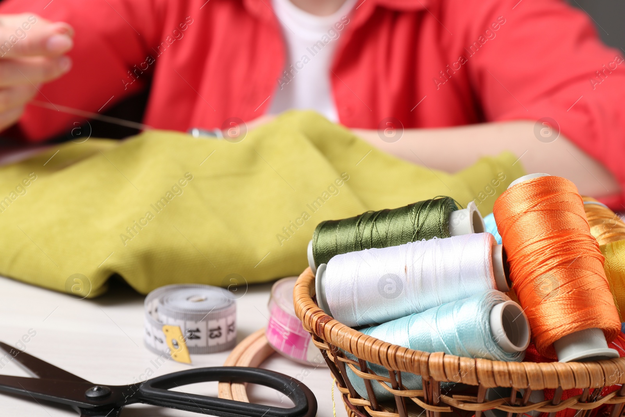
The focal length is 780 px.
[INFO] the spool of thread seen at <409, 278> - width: 0.026 m
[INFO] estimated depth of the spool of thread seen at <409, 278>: 0.297 m
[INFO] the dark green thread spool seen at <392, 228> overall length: 0.075 m
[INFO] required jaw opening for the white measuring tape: 0.044 m
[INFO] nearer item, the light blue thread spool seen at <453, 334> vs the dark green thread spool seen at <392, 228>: the light blue thread spool
